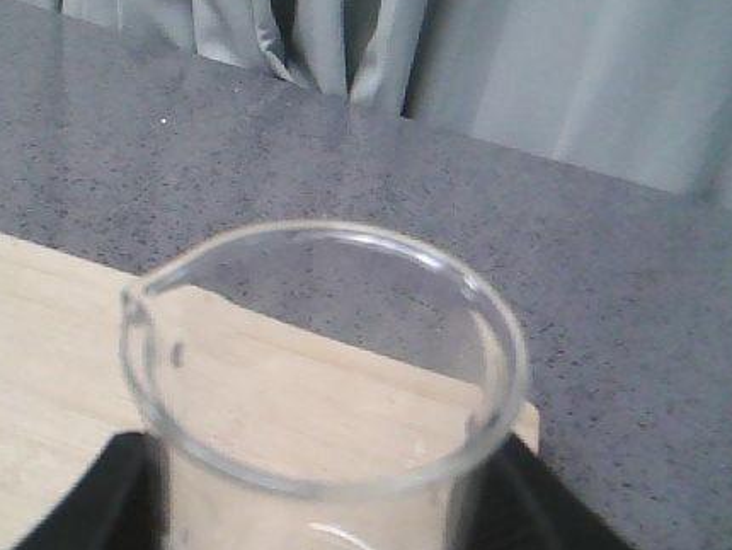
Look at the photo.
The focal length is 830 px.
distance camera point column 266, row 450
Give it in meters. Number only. 0.140
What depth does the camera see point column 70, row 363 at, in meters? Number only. 0.273
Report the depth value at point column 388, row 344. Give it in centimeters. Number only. 13.5
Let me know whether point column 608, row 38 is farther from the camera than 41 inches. No
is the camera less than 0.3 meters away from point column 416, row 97 No
